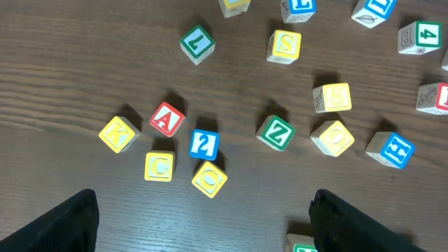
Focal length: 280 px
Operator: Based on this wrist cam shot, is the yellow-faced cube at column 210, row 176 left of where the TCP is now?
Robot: no
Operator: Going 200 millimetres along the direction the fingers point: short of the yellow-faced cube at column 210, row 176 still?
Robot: no
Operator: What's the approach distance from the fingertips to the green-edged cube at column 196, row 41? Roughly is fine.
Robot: 0.25 metres
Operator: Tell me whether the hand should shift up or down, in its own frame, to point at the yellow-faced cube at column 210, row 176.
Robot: down
